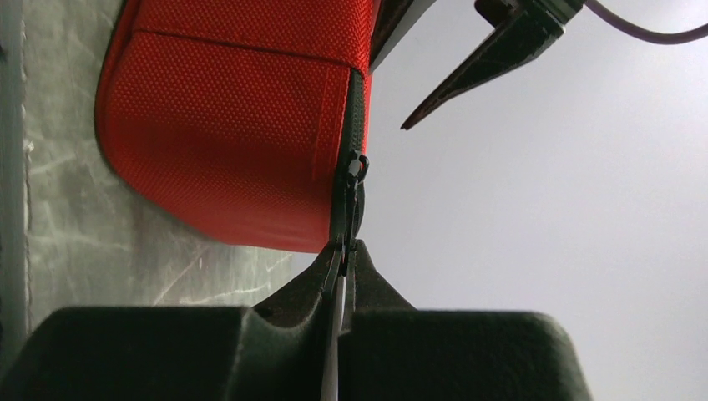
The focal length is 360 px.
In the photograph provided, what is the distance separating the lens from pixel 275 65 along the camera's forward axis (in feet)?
0.373

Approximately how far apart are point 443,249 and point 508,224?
0.151 metres

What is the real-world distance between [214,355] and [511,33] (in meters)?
0.185

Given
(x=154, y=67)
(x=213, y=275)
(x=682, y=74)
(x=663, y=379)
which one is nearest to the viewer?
(x=154, y=67)

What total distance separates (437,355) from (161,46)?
0.121 m

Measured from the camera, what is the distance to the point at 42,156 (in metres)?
0.101

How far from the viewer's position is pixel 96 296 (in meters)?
0.133

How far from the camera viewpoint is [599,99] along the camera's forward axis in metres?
0.731

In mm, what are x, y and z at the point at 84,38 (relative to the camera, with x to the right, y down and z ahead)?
(-85, -50, 110)

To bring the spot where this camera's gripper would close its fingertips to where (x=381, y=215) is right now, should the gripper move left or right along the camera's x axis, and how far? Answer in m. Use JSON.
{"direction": "right", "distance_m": 0.052}

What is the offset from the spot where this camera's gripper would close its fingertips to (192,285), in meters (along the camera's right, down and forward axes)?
(-0.101, 0.036, 0.079)

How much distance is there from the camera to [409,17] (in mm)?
193

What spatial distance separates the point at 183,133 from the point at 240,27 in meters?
0.038

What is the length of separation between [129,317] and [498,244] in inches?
32.95

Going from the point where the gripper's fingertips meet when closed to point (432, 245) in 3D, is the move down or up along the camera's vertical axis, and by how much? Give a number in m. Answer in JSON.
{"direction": "down", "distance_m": 0.087}

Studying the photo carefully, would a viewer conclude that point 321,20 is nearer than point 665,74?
Yes

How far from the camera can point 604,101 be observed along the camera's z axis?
730 millimetres

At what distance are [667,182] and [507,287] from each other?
392 mm

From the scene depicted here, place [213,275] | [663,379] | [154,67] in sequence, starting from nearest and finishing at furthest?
1. [154,67]
2. [213,275]
3. [663,379]

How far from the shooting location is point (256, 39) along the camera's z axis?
0.113 metres

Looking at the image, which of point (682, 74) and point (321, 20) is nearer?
point (321, 20)

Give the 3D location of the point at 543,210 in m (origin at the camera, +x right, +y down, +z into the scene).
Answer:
(0.392, 0.024, 0.775)

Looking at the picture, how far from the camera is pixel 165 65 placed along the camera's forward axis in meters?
0.111

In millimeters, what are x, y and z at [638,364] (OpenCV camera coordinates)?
(631, 376, 814)

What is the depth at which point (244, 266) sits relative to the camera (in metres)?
0.370

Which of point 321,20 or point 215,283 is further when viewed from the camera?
point 215,283

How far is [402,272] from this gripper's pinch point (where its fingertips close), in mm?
716
